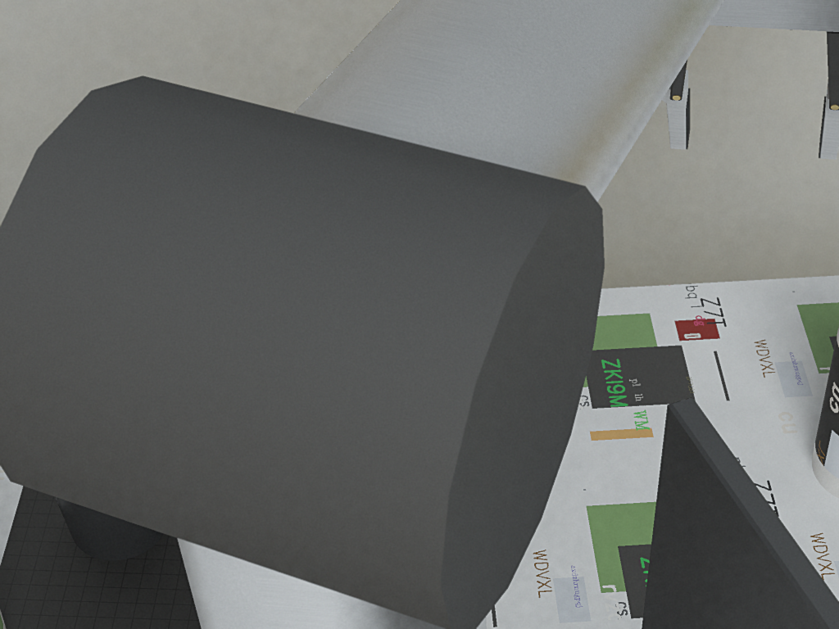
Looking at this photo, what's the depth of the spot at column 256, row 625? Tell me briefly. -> Approximately 45.8 cm.
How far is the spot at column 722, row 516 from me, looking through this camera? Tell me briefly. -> It's about 47.6 cm away.
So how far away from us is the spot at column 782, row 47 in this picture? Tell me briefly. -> Maybe 138.6 cm.
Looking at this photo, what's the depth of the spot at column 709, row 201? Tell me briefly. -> 149.1 cm from the camera.
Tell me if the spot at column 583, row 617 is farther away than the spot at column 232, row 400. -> Yes.
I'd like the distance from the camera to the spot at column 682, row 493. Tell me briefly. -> Roughly 49.9 cm.
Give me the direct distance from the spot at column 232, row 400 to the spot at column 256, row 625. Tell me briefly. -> It's about 10.0 cm.
